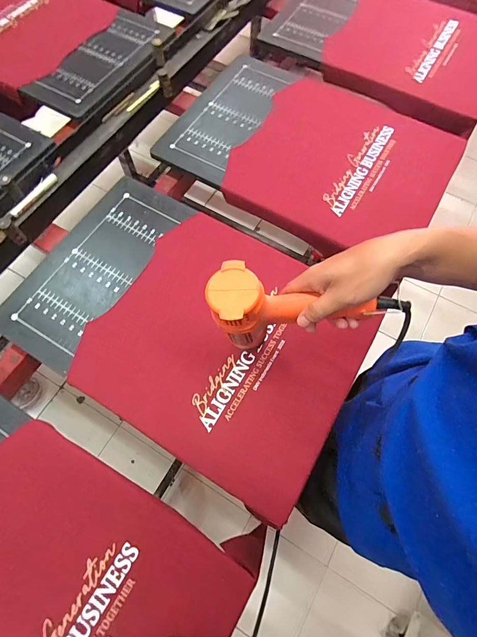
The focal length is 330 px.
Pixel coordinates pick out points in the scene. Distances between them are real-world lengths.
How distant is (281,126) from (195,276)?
45.6cm

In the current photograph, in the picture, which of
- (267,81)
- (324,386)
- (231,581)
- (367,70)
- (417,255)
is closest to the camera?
(417,255)

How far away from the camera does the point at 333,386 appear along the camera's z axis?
553mm

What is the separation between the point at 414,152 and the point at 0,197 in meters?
0.900

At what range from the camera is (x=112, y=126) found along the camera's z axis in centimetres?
78.3

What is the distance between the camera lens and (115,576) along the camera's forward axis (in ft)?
1.465

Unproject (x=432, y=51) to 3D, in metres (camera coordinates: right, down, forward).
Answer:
(0.526, -0.722, 0.920)

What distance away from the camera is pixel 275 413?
1.779 ft

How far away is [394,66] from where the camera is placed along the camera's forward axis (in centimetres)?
90.1

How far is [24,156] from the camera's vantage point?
74.6 centimetres

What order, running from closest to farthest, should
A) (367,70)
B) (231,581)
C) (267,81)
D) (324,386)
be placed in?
(231,581)
(324,386)
(267,81)
(367,70)

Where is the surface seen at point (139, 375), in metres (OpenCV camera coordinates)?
(-0.167, 0.097, 0.558)

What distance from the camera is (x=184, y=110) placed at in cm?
85.9

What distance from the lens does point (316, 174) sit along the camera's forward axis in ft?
2.390

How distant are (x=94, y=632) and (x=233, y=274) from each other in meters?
0.493

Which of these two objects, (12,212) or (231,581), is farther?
(12,212)

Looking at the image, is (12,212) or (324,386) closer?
(324,386)

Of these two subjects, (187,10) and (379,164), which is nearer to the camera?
(379,164)

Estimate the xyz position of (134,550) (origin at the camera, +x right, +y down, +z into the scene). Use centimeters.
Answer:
(-14.5, 32.4, 45.9)

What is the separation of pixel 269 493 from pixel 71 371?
0.370 metres

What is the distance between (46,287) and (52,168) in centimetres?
28.5

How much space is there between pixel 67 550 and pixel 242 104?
956mm

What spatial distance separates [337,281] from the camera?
337 millimetres
